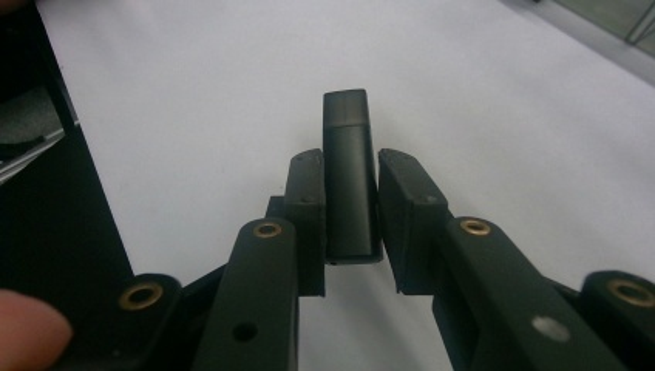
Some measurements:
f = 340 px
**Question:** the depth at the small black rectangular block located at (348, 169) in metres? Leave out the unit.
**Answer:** 0.111

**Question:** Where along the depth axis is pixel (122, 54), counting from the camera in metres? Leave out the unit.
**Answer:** 0.200

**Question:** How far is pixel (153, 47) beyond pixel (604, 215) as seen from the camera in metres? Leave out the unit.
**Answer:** 0.076

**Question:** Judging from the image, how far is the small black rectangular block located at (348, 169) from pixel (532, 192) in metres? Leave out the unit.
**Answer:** 0.077

